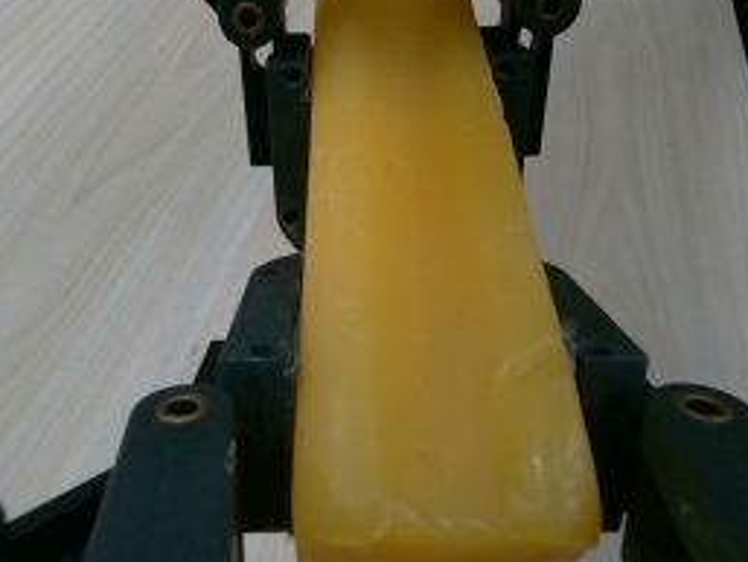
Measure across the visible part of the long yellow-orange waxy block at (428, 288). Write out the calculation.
Physical size ≈ 3.0 cm
Opposite edges: (304, 288), (545, 288)
Size in the image = 545 - 304 = 241 px
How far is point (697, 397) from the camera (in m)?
0.07
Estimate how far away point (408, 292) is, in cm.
7.9
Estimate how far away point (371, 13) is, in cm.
11.9
